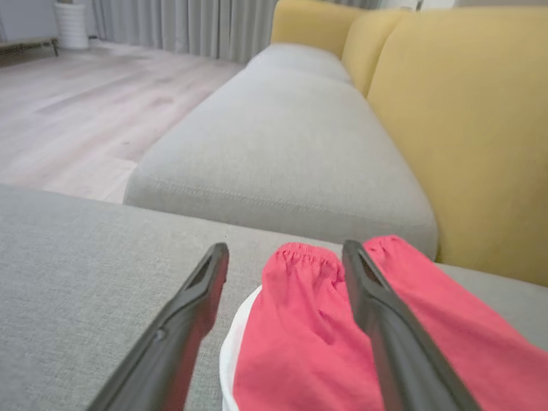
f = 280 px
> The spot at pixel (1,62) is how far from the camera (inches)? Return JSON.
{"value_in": 81}
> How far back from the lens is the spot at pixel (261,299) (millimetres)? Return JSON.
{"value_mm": 206}
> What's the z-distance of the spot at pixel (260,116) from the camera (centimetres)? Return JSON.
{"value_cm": 67}
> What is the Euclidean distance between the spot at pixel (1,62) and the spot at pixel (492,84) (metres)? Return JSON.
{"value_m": 2.95}
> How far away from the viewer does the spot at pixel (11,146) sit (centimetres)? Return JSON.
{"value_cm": 114}
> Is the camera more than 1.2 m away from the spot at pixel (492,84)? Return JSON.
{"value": false}
